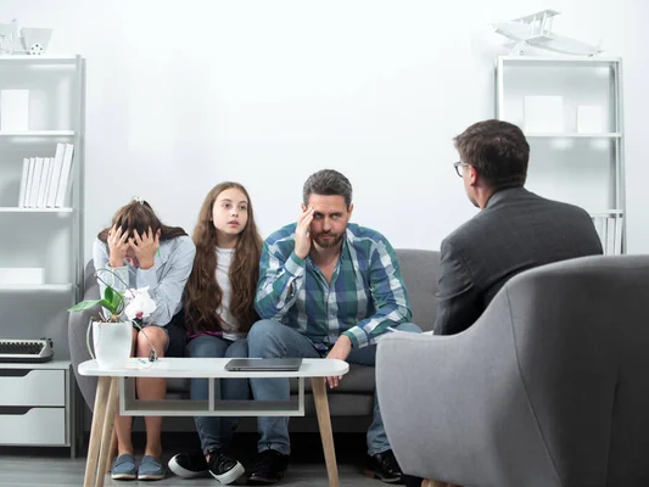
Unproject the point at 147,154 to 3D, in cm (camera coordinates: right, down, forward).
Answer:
(-85, -43, 425)

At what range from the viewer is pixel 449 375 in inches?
82.0

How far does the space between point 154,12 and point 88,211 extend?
3.33ft

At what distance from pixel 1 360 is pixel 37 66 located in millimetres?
1439

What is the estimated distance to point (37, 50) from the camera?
4053 millimetres

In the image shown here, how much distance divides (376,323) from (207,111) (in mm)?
1530

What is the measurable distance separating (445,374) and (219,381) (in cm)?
146

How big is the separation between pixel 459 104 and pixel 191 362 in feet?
6.89

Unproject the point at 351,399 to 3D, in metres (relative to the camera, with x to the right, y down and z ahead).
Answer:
(0.10, 0.60, 3.37)

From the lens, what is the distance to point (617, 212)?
4.10 m

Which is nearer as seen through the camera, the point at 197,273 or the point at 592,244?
the point at 592,244

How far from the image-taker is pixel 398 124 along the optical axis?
430 cm

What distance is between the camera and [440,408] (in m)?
2.12

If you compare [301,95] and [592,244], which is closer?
[592,244]

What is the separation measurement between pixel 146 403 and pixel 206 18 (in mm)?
2154

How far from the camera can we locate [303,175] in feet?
14.0

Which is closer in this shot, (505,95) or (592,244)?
(592,244)

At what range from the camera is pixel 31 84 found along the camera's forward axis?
13.9ft

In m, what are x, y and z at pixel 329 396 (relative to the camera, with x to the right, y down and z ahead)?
(0.02, 0.58, 3.36)

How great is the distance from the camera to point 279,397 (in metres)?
3.21

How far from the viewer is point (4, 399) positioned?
373 centimetres
